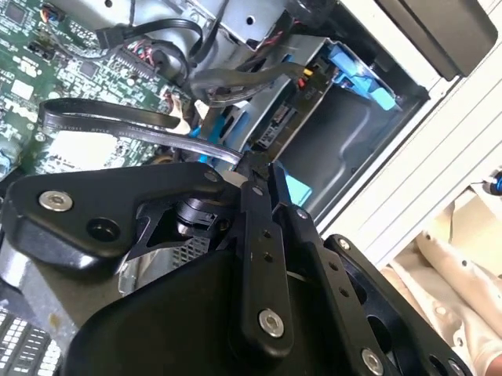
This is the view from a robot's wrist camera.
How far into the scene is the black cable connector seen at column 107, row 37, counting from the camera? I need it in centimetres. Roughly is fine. Close to 23 cm.
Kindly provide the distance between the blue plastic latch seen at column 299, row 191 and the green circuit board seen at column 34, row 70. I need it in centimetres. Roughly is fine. Roughly 24 cm in a straight line.
